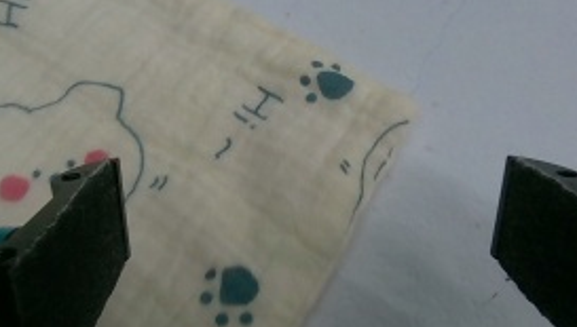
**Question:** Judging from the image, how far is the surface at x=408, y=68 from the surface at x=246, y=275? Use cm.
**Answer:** 8 cm

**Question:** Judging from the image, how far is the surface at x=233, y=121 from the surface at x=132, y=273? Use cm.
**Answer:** 5 cm

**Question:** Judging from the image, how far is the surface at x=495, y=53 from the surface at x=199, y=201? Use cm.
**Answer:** 11 cm

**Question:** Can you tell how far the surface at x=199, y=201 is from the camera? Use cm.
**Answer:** 12 cm

